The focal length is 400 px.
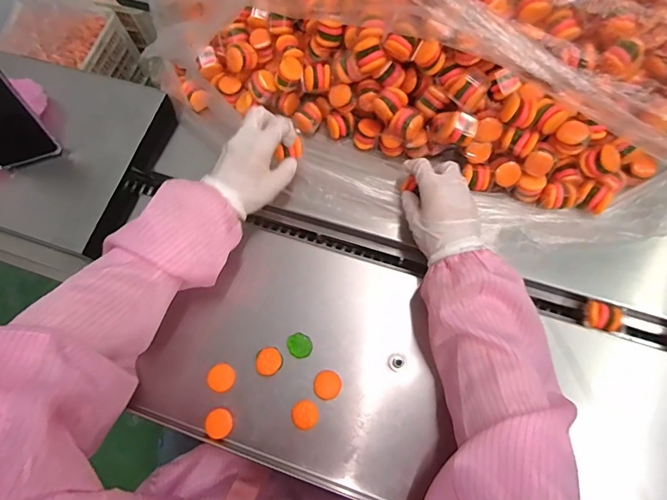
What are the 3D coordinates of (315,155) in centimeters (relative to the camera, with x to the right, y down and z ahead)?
(-2.4, -12.2, 50.9)

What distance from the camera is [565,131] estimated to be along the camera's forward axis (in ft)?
1.371

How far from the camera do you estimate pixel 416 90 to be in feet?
1.507

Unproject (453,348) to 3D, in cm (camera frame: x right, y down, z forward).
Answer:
(11.1, 9.1, 36.9)

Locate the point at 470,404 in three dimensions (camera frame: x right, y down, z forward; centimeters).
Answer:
(11.6, 13.1, 33.8)

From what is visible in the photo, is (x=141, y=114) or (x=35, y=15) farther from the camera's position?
(x=35, y=15)

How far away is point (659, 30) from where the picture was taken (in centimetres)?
41.0

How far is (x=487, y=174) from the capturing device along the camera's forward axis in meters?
0.456

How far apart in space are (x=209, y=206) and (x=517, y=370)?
307 millimetres

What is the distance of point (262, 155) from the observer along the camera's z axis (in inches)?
15.94

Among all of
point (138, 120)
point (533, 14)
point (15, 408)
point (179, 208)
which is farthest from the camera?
point (138, 120)

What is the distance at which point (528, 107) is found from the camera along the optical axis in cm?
41.3

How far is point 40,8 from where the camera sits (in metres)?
1.197

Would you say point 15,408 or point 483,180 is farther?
point 483,180

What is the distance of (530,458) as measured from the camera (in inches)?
11.56

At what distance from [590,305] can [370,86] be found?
1.130ft

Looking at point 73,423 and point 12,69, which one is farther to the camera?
point 12,69

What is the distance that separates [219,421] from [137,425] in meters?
0.862

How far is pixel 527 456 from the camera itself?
0.295m

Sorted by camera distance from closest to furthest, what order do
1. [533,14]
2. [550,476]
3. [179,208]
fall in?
[550,476] < [179,208] < [533,14]

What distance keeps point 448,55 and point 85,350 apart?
1.508 feet

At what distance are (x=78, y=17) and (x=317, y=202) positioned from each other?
129.7cm

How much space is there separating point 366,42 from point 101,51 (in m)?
1.251
